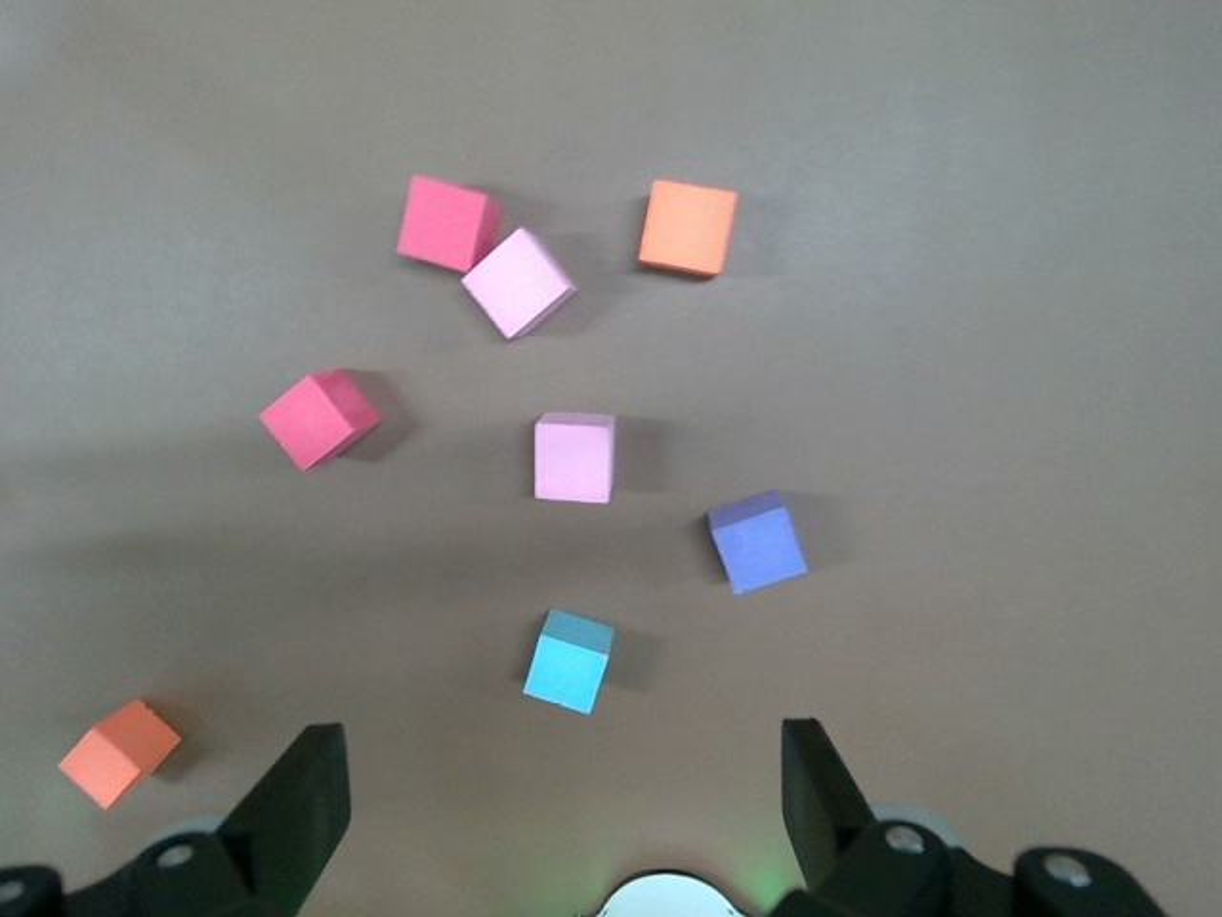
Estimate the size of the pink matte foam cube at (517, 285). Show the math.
Real size ≈ 6.6 cm
Endpoints: (486, 312), (550, 257)
Size in the image = √((550 − 486)² + (312 − 257)²) = 84 px
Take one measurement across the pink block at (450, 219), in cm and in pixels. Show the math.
Real size ≈ 6.2 cm
Endpoints: (438, 265), (460, 185)
Size in the image = √((460 − 438)² + (265 − 185)²) = 83 px
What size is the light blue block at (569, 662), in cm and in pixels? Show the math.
Real size ≈ 7.7 cm
Endpoints: (555, 704), (584, 619)
Size in the image = √((584 − 555)² + (704 − 619)²) = 90 px
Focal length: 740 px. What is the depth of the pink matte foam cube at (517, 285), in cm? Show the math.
Depth = focal length × real size / size in the image = 740 × 6.6 / 84 = 58.1 cm
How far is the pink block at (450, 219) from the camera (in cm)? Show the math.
Depth = focal length × real size / size in the image = 740 × 6.2 / 83 = 55.3 cm
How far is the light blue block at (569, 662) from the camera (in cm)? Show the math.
Depth = focal length × real size / size in the image = 740 × 7.7 / 90 = 63.3 cm
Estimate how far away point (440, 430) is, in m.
0.66
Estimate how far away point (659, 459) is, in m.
0.65
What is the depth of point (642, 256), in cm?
56.7
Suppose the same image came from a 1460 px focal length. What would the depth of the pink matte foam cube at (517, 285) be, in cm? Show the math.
Depth = focal length × real size / size in the image = 1460 × 6.6 / 84 = 114.7 cm
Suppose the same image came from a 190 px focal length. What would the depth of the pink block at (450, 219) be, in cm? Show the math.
Depth = focal length × real size / size in the image = 190 × 6.2 / 83 = 14.2 cm
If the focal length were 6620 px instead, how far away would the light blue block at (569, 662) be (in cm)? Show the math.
Depth = focal length × real size / size in the image = 6620 × 7.7 / 90 = 566.4 cm
